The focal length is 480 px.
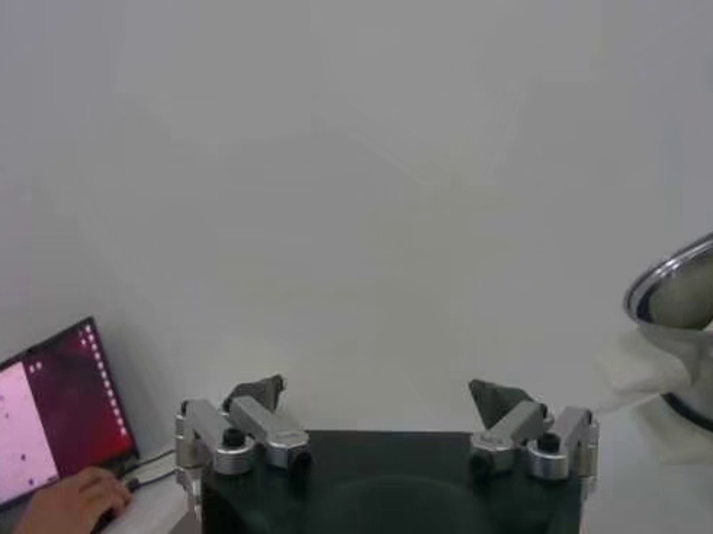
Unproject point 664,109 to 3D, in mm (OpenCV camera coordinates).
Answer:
(399, -204, 619)

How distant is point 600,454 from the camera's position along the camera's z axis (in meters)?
0.58

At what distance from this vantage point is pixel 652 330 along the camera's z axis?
0.32 metres

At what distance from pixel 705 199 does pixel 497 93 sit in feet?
0.99

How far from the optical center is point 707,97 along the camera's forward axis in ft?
1.99

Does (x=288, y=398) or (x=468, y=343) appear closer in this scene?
(x=468, y=343)

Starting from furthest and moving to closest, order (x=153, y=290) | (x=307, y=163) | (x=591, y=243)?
1. (x=153, y=290)
2. (x=307, y=163)
3. (x=591, y=243)

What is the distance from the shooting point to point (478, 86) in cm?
66.6

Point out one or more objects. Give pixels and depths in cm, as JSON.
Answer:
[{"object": "laptop", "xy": [39, 412], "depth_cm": 81.4}]

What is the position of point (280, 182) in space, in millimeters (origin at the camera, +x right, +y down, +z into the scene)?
(-115, -129, 735)

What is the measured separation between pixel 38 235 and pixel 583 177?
35.01 inches

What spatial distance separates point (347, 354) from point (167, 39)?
572 mm

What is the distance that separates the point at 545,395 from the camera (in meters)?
0.67

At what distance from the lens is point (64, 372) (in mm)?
800

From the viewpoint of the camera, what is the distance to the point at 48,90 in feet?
2.67

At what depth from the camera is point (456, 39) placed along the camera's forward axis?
669 mm

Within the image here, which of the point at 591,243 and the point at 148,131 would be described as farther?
the point at 148,131

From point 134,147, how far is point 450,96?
51.1 cm
